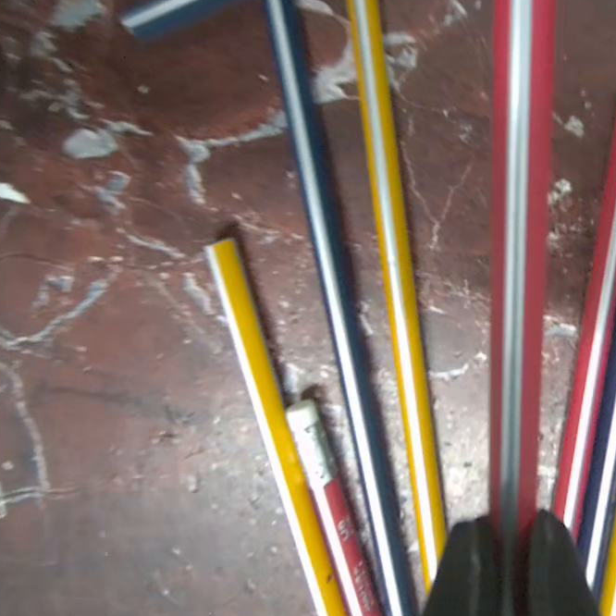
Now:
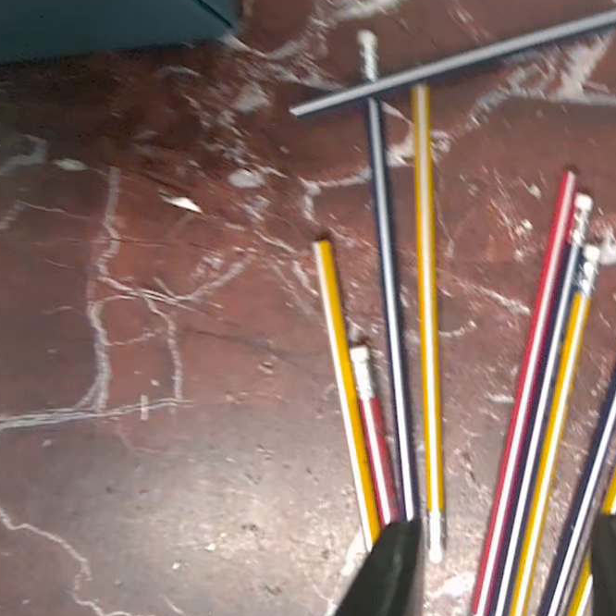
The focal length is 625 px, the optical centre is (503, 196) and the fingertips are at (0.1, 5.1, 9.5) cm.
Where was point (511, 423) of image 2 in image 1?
[557, 507]
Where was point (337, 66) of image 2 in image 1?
out of view
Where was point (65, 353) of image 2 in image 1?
out of view
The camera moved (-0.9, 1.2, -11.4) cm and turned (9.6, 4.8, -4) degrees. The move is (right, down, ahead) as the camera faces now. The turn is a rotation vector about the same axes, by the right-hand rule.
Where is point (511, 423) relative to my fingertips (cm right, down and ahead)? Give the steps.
Match in image 1: (557, 507)
Lens distortion: small
With the camera's turn undone = (557, 507) rotated by (-9.6, -4.8, 4) degrees = (479, 652)
Parallax in y = 652 - 423 = 229 px
Pixels from centre = 652 - 196 = 456 px
Depth = (focal length * move down - pixels from centre * move ahead) / parallax = (625 * 1.2 - 456 * (-11.4)) / 229 = (750 - (-5198.4)) / 229 = 5948.4 / 229 = 26.0 cm
Right of the camera ~ 0.4 cm
Down from the camera ~ 8.8 cm
Offset = (right, down, depth) - fingertips = (0.4, 8.8, 26.0) - (0.1, 5.1, 9.5) = (0.3, 3.7, 16.5) cm
Between the fingers? no
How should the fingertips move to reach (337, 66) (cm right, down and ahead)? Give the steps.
Match in image 1: out of view, so can't triangulate
Depth by eye ~ 26.5 cm
Right of the camera ~ -7.1 cm
Down from the camera ~ -5.1 cm
Offset = (right, down, depth) - fingertips = (-7.1, -5.1, 26.5) - (0.1, 5.1, 9.5) = (-7.2, -10.2, 17.0) cm
Between the fingers? no
